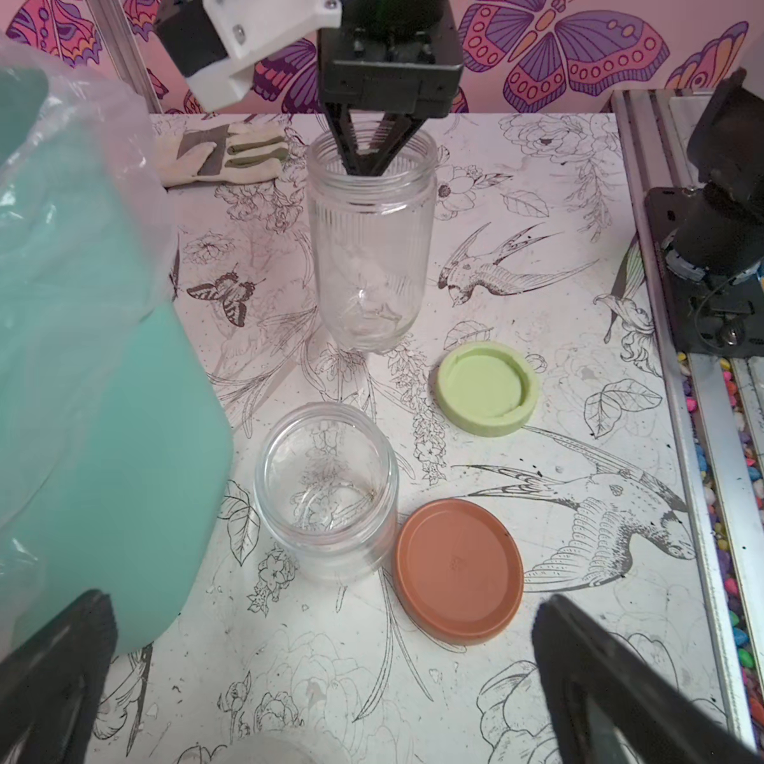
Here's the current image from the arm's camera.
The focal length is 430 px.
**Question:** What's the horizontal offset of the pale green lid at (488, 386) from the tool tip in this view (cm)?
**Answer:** 13.6 to the right

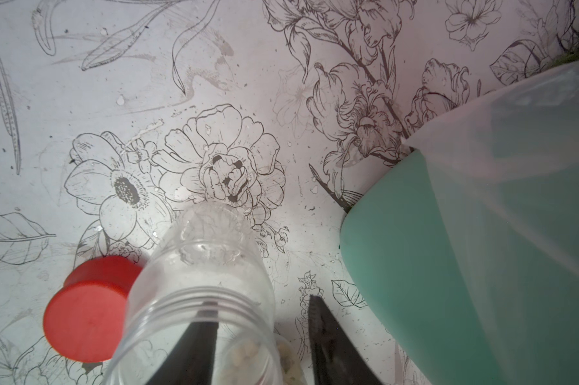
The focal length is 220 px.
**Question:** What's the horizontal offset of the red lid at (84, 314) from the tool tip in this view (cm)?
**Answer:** 13.3 to the left

